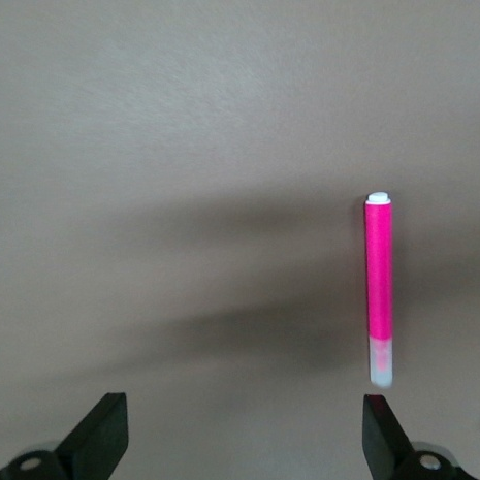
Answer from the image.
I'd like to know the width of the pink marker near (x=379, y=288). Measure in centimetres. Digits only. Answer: 1.7
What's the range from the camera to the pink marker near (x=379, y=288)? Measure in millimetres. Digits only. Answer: 259
